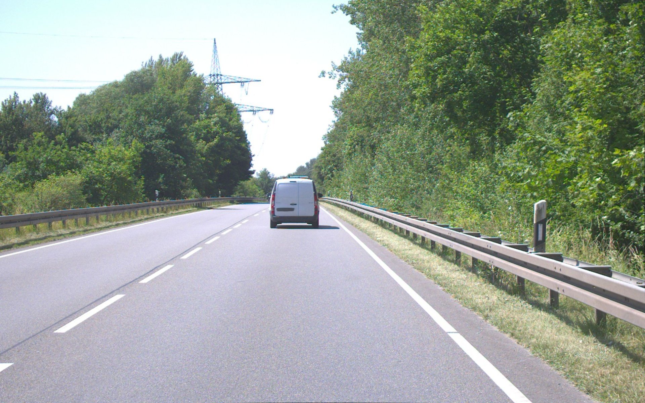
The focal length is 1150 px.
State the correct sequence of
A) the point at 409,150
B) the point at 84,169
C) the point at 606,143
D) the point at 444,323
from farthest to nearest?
1. the point at 84,169
2. the point at 409,150
3. the point at 606,143
4. the point at 444,323

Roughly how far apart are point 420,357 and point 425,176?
130ft

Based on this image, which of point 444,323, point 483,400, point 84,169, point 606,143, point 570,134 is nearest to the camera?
point 483,400

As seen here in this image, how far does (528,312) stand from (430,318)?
110 cm

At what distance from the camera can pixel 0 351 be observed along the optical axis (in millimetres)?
10455

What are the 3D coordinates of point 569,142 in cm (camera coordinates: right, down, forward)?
(615, -135, 2836)

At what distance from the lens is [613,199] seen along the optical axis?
2456 cm

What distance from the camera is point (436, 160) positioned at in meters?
50.4

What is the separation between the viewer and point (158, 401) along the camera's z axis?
8057 mm

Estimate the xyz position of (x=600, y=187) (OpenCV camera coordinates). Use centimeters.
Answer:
(576, -21, 2367)

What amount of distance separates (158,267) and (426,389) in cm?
1267

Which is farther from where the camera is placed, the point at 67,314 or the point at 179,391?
the point at 67,314

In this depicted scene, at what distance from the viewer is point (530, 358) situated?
10.0 m

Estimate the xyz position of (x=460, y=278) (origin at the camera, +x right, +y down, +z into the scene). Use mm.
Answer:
(2140, 1229, 17546)

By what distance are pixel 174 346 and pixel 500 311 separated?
162 inches

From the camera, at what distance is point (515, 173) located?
30.9 m

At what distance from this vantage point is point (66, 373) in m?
9.29

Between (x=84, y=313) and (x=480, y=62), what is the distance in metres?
25.7

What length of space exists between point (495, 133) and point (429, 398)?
31355mm

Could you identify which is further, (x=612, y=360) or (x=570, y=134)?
(x=570, y=134)

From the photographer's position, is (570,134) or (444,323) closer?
(444,323)

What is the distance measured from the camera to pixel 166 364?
384 inches

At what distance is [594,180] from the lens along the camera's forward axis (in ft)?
85.2
